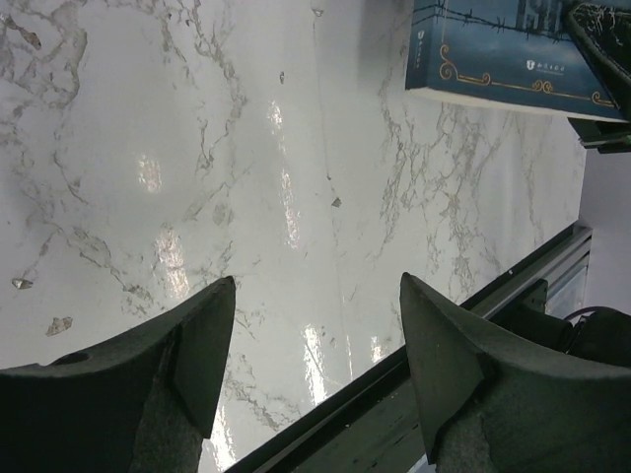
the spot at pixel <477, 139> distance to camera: 14.6 in
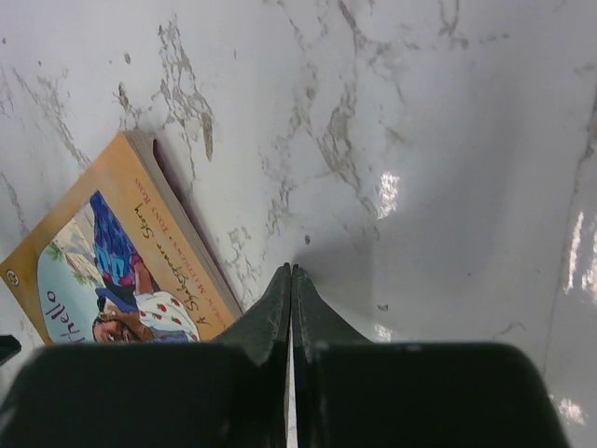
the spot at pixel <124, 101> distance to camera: 7.2 in
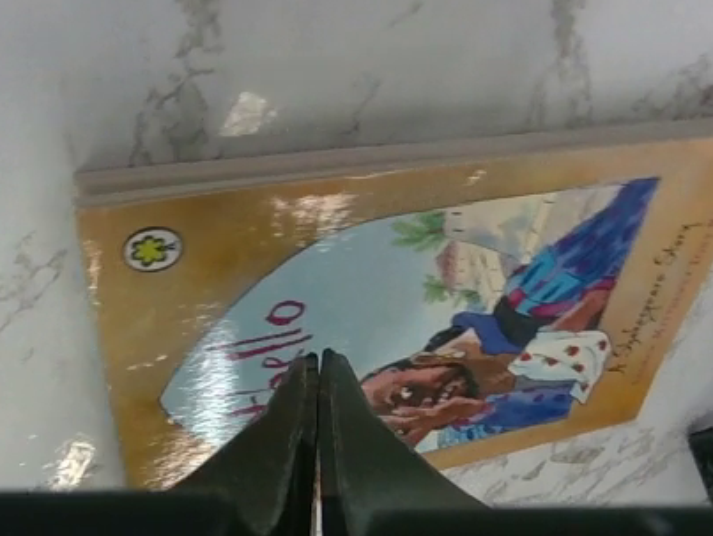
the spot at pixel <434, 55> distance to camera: 6.9 in
